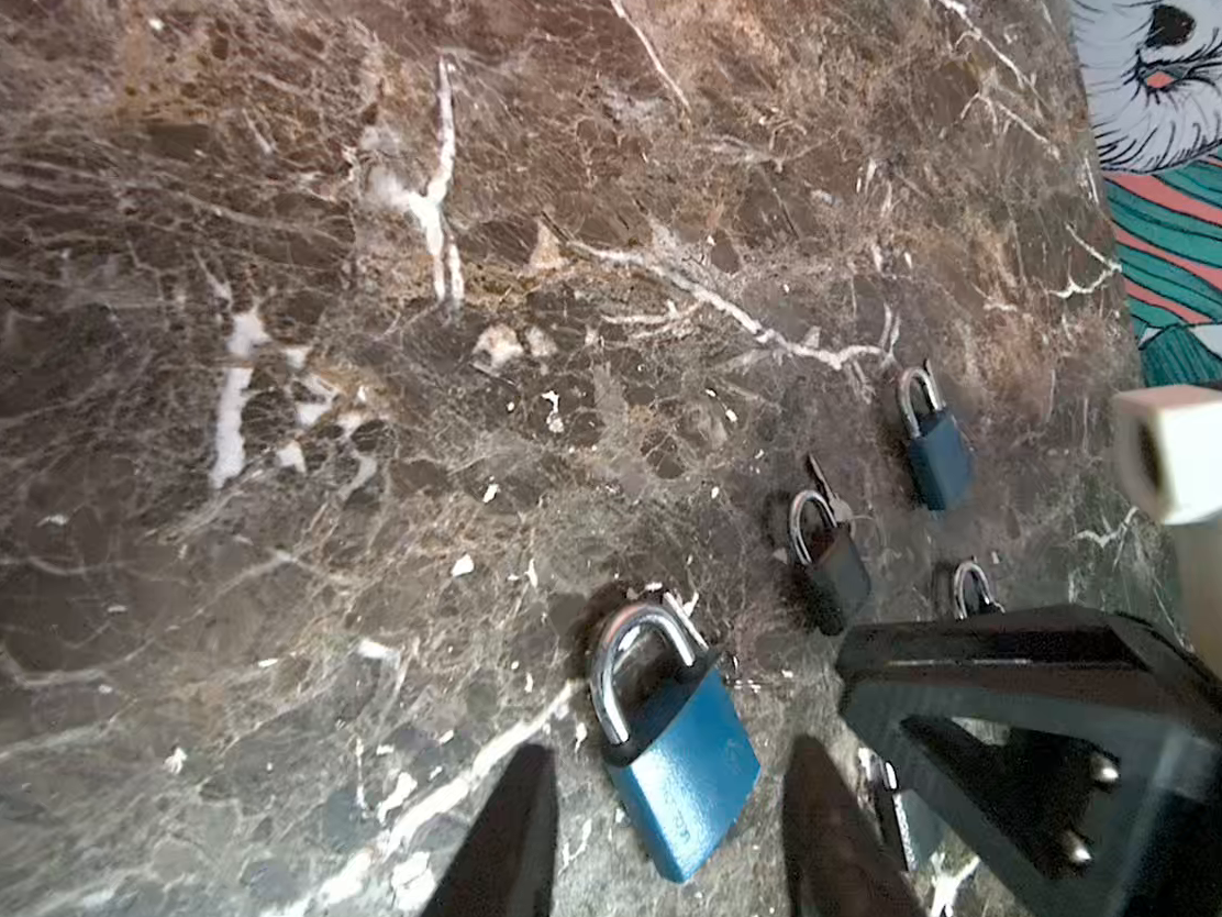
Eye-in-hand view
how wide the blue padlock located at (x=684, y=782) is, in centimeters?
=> Something like 4.6 cm.
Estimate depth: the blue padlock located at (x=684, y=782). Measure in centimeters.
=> About 21.9 cm.
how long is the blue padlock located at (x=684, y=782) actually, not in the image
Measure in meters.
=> 0.073 m.
